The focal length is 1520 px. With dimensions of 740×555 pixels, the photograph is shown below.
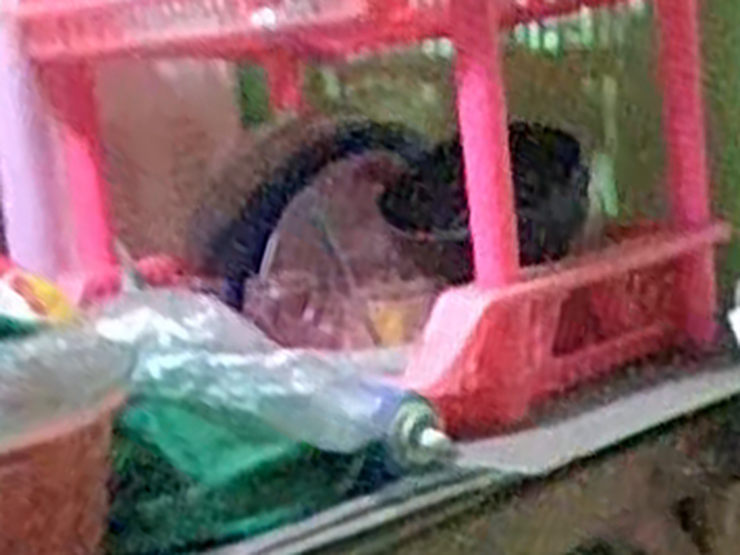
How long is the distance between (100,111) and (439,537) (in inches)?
18.13

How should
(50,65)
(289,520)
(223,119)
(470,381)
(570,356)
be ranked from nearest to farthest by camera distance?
(289,520), (470,381), (570,356), (50,65), (223,119)

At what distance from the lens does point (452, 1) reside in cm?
90.3

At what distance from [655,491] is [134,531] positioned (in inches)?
15.66

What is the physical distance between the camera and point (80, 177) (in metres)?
1.165

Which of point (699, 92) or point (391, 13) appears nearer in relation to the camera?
point (391, 13)

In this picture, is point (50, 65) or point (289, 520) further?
point (50, 65)

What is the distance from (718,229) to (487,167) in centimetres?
26.3

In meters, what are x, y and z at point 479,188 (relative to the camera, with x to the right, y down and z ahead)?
(0.066, -0.054, 0.917)

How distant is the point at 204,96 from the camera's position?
4.381 feet

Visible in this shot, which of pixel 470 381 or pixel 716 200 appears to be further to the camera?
pixel 716 200

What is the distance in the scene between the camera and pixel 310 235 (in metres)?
1.094

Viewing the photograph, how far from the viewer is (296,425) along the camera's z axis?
83.0cm

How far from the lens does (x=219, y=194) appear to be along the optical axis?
3.874ft

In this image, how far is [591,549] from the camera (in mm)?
1013

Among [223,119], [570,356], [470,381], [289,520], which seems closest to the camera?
[289,520]

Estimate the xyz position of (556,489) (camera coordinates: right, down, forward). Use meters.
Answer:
(0.120, 0.137, 0.972)

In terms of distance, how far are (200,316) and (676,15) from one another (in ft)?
1.426

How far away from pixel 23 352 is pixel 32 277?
1.026ft

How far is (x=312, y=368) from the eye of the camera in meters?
0.834

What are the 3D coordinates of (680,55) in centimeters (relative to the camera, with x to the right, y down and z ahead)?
(22.3, -16.0, 108.1)

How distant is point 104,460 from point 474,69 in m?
0.320

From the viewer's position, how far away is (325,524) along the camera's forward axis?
0.830 metres
